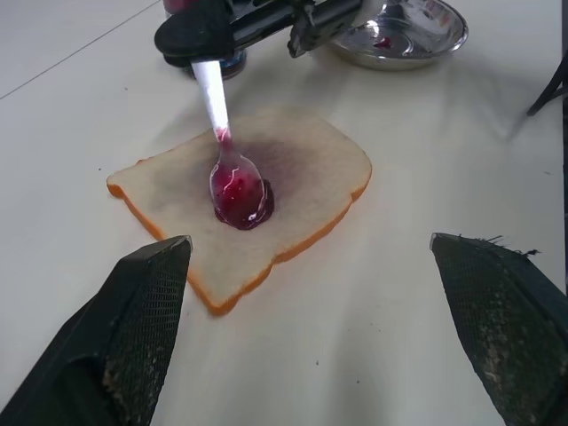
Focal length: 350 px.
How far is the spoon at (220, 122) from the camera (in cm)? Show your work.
Real span ≈ 8.9 cm
Opposite edges: (205, 61), (247, 228)
Apparent span = √((247 - 205)² + (228 - 61)²) = 172 px
Distance = focal length × real span / apparent span = 350 × 8.9 / 172 = 18.1 cm
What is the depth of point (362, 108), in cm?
26.0
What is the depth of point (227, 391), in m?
0.142
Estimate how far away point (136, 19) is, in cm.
33.5
